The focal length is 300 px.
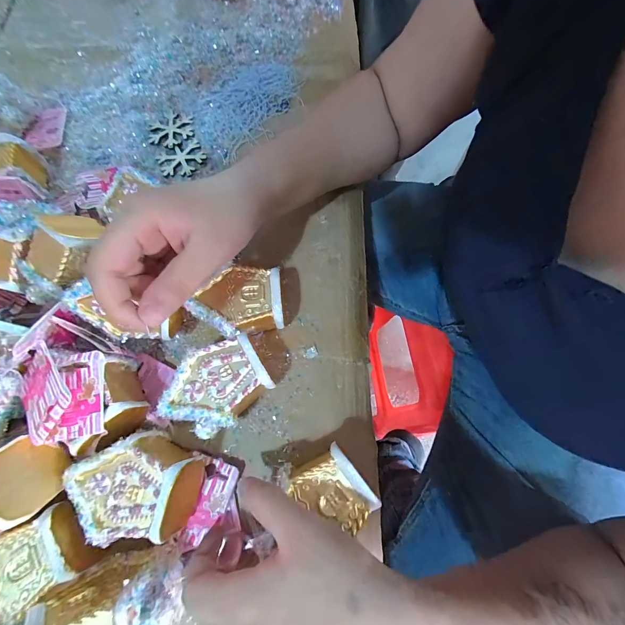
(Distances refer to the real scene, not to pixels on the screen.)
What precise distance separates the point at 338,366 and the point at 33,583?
0.839ft

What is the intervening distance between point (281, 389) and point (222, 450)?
0.07m

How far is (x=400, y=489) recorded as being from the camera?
465 mm

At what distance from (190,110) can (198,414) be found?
352 mm

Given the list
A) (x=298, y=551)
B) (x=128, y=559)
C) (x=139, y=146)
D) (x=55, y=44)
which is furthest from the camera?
(x=55, y=44)

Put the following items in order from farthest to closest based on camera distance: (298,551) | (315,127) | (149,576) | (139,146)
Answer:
(139,146), (315,127), (149,576), (298,551)

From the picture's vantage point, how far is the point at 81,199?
0.33 metres

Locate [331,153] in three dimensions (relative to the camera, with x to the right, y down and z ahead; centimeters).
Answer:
(1.8, -14.4, 27.7)

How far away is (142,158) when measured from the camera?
353mm

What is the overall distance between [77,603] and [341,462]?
0.18m

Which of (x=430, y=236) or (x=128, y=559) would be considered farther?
(x=430, y=236)

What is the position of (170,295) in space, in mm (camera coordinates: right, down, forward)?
(-86, -10, 185)

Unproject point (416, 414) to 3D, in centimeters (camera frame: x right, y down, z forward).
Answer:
(21.6, 21.2, 63.1)

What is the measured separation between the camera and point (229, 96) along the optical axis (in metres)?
0.37

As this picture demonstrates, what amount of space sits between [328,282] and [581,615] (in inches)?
11.12

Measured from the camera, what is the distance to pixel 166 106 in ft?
1.21

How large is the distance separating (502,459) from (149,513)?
0.33 meters

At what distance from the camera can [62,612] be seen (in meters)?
0.18

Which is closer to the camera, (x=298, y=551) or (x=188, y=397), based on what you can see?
(x=298, y=551)

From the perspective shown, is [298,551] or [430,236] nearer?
[298,551]

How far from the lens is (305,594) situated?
15.6cm

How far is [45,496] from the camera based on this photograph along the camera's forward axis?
20.8 centimetres

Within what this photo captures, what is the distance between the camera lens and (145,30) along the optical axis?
411 millimetres
